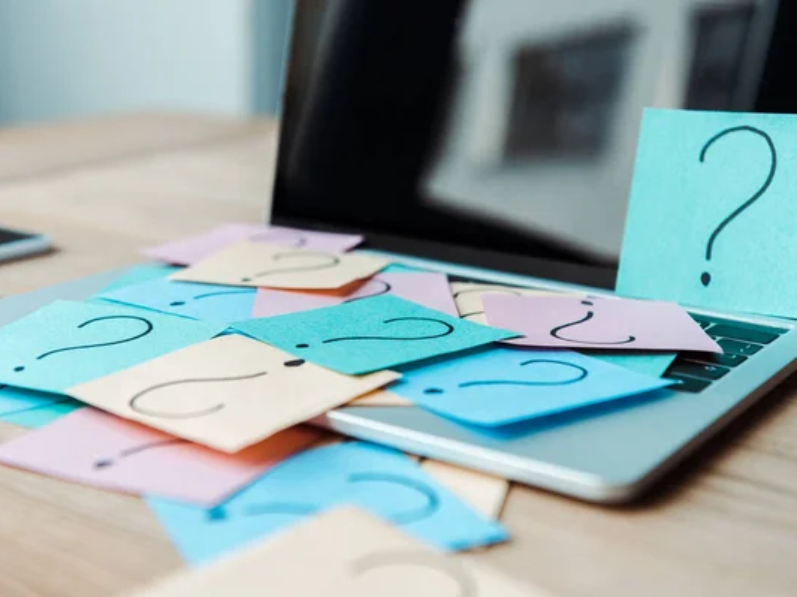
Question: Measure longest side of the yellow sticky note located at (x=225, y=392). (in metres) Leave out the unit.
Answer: 0.104

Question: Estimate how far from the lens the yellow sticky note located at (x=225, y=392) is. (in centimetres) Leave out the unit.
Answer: 46.0

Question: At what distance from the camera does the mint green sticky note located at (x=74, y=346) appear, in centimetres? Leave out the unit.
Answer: 50.9

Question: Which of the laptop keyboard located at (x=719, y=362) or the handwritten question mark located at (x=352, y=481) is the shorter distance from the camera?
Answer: handwritten question mark

